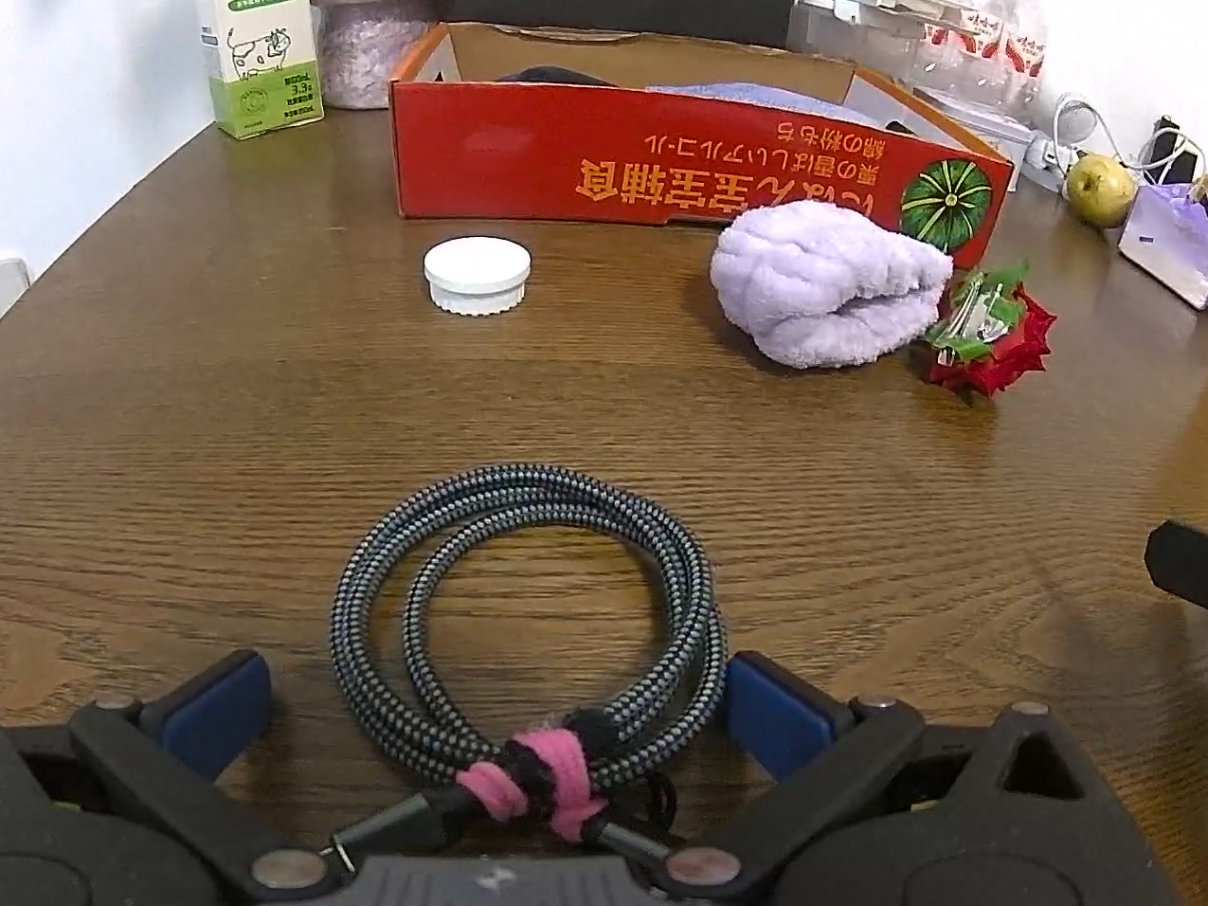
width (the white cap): 1.6 inches.
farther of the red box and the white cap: The red box.
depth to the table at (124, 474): 8.0 inches.
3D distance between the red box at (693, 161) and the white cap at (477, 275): 5.1 inches.
